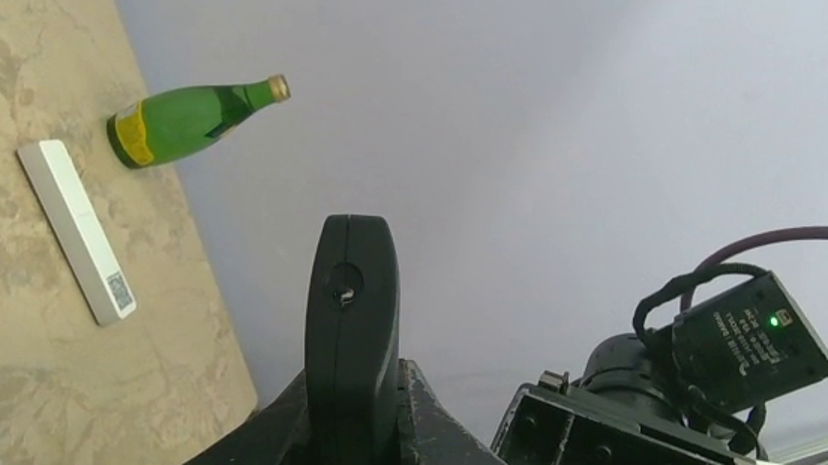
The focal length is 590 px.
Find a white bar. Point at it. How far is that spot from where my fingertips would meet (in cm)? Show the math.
Where the fingertips would meet: at (365, 366), depth ≈ 14.8 cm
White bar: at (47, 161), depth ≈ 43.4 cm
Forward = object depth − fingertip depth = 43.4 − 14.8 = 28.6 cm
Right of the fingertips ≈ -25.5 cm
Down from the fingertips ≈ -10.6 cm
Total distance = √(forward² + right² + down²) = √(28.6² + (-25.5)² + (-10.6)²) = 39.8 cm
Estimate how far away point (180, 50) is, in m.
0.773
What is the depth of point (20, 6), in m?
0.503
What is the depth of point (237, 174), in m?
0.787
